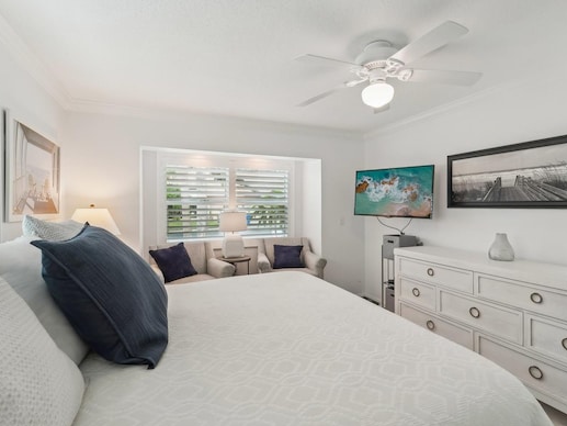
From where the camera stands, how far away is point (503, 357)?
2.18 m

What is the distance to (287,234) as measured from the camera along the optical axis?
486 cm

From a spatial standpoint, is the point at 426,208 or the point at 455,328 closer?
the point at 455,328

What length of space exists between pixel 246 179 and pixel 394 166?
6.96 feet

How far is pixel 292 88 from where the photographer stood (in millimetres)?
2736

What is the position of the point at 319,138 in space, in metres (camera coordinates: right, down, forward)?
(0.52, -1.04, 4.26)

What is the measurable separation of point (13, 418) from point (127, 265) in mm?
700

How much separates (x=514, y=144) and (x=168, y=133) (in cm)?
350

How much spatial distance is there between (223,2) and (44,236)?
56.9 inches

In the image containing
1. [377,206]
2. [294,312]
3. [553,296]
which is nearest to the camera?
[294,312]

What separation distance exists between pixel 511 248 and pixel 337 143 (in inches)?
101

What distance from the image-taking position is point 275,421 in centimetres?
77

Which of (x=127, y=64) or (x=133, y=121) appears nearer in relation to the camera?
(x=127, y=64)

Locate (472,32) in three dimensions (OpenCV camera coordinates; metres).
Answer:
(1.16, -1.11, 1.84)

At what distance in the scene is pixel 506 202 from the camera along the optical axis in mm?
2684

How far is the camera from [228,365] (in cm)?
105

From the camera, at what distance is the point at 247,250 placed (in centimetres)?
440

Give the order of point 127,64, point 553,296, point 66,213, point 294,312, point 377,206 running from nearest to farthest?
point 294,312 → point 553,296 → point 127,64 → point 66,213 → point 377,206

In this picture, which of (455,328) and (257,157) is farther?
(257,157)

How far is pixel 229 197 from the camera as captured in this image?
4489 millimetres

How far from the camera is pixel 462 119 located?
122 inches

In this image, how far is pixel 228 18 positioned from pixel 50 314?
1686 millimetres

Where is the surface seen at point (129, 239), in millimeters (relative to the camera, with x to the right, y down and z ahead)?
(-1692, 298, 3378)
